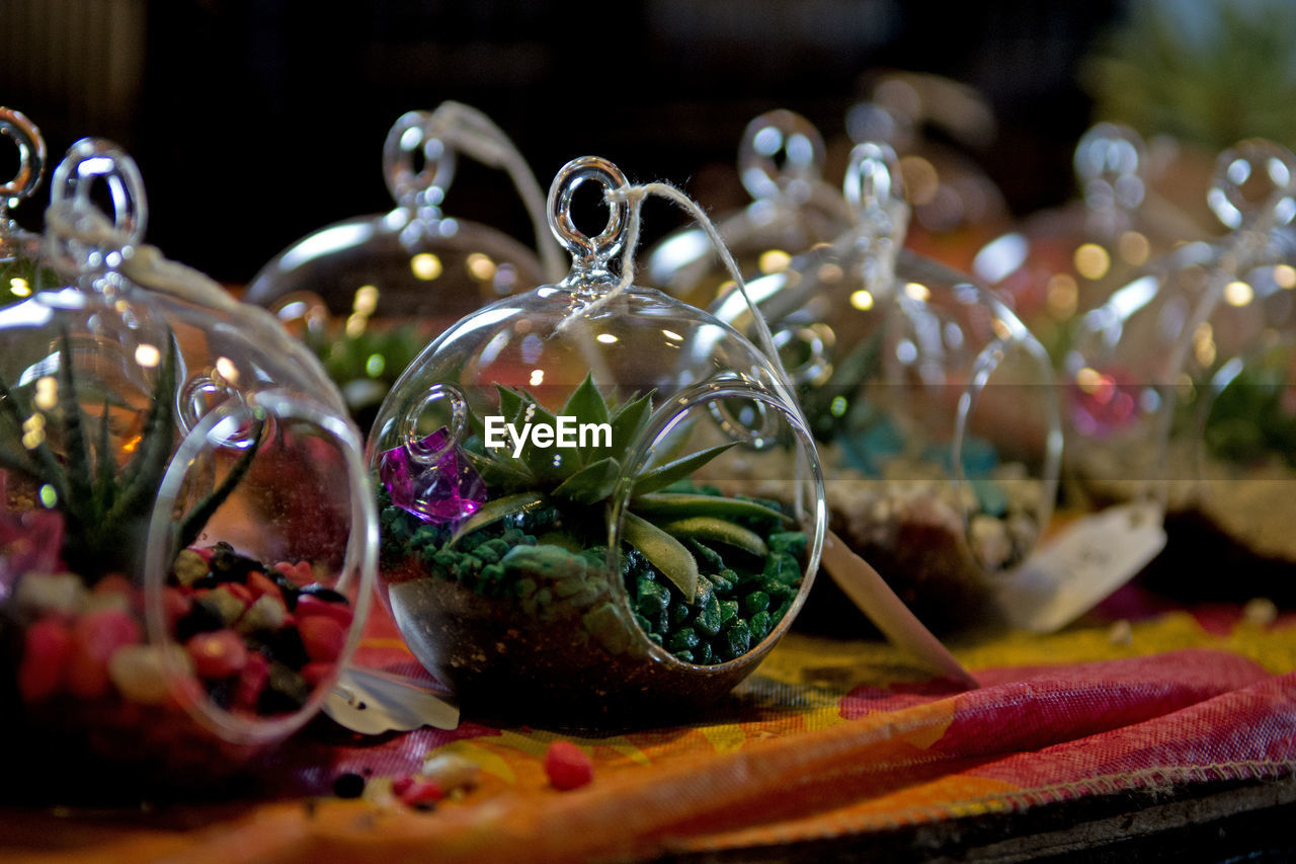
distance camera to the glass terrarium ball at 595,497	31.4 cm
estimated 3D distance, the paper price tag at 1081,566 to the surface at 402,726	18.7 cm
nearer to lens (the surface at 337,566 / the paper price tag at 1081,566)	the surface at 337,566
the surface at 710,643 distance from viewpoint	32.3 cm
